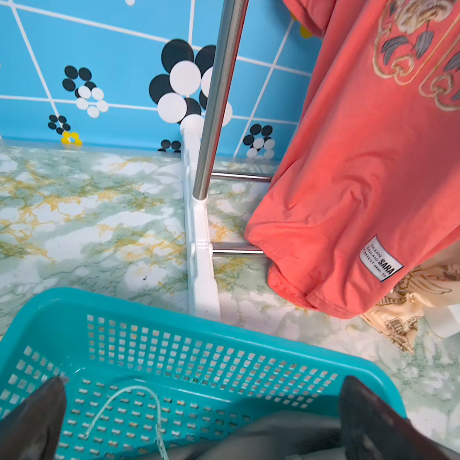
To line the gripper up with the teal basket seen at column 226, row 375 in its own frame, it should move 3.2 centimeters to the right and 17.5 centimeters down.
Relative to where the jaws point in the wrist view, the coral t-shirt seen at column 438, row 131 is 4.4 centimeters up.
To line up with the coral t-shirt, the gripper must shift right.
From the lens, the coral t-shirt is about 29.9 centimeters away.
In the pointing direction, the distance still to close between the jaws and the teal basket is 14.0 centimeters.
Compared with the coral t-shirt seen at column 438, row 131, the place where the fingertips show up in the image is lower.
